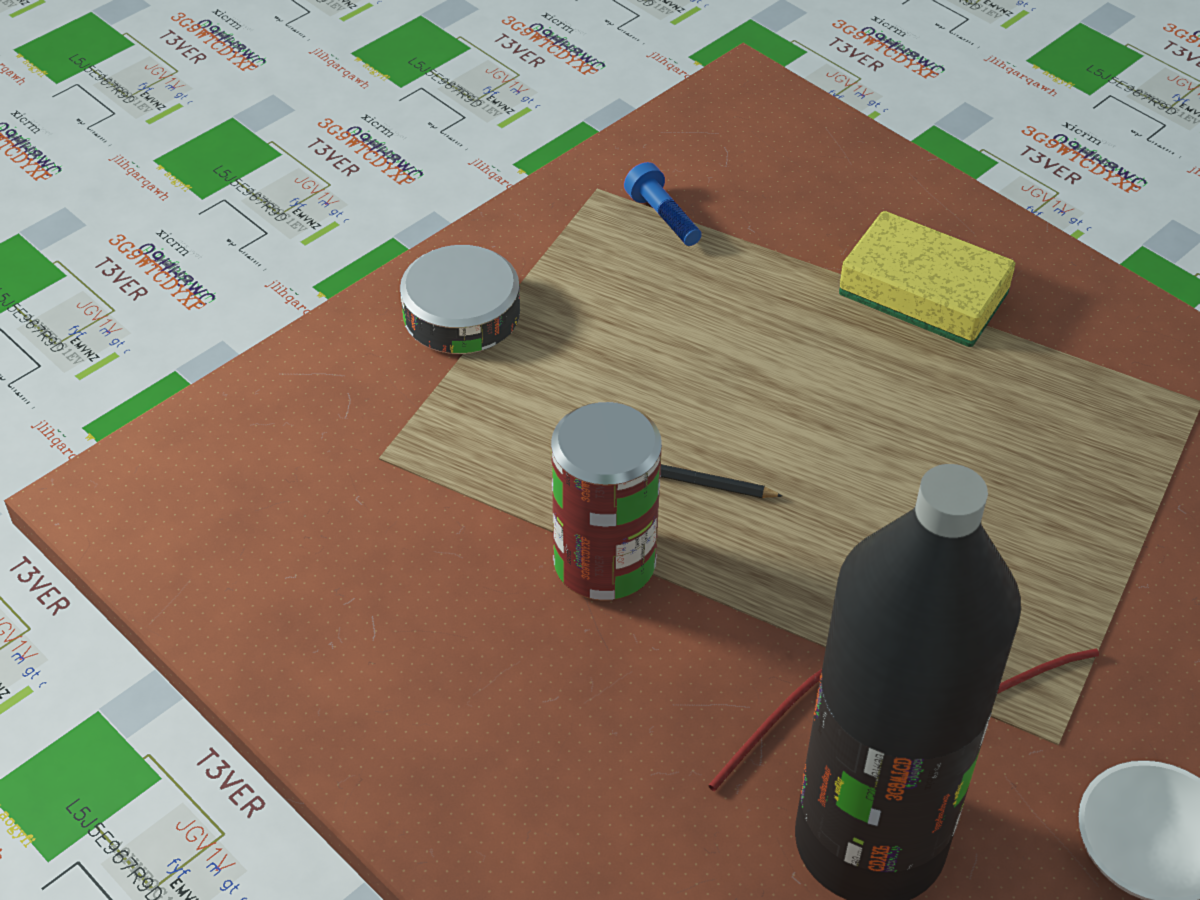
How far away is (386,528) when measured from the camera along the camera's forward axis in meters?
1.193

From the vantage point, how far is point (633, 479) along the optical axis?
106.5 cm

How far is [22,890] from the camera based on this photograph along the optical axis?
1.983 metres

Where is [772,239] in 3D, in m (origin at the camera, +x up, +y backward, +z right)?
(0.160, -1.381, 0.132)

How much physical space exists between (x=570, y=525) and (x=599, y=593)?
0.202ft

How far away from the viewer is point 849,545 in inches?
46.60

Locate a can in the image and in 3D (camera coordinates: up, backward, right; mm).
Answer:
(460, 299), at (107, -1283, -99)

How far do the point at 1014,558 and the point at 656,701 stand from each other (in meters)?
0.259

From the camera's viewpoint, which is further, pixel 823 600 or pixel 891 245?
pixel 891 245

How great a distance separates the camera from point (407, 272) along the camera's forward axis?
130.2cm

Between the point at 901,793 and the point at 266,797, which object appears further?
the point at 266,797

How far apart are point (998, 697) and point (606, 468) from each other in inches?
11.05

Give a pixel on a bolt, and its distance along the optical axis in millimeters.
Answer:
(652, 192), 1381 millimeters

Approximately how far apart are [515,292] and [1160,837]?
567 mm

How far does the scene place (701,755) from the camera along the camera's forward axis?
3.543ft

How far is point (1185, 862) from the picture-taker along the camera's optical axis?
40.58 inches

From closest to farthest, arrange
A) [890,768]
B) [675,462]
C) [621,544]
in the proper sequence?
[890,768] < [621,544] < [675,462]

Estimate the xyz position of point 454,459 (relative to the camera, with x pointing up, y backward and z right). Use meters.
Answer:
(-0.006, -1.230, -0.099)

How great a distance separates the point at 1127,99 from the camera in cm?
291.5
